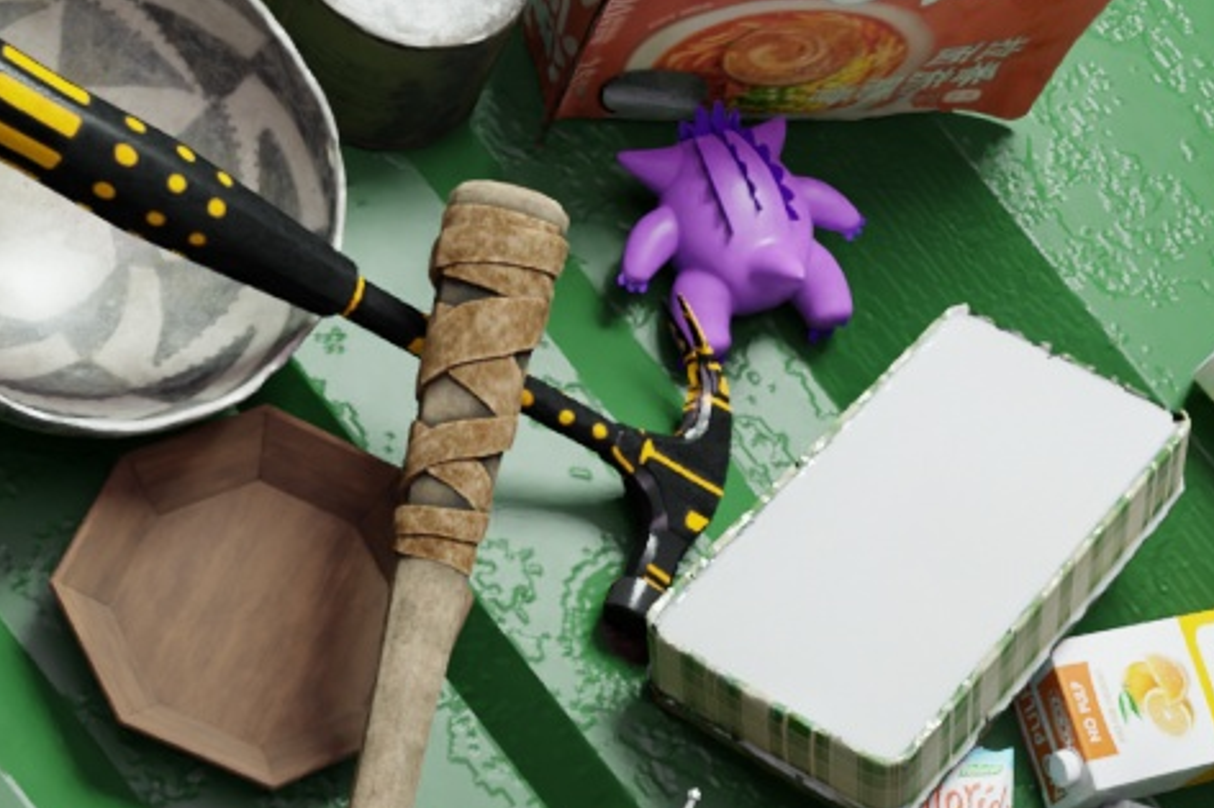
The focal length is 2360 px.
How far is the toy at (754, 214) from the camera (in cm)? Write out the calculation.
Endpoints: (726, 106), (726, 353)
Actual span ≈ 9.5 cm
Span in the image = 353 − 106 = 247 px
Depth = focal length × actual span / span in the image = 2360 × 9.5 / 247 = 90.8 cm
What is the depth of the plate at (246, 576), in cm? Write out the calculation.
Endpoints: (262, 407), (262, 787)
Actual span ≈ 12.7 cm
Span in the image = 787 − 407 = 380 px
Depth = focal length × actual span / span in the image = 2360 × 12.7 / 380 = 78.9 cm
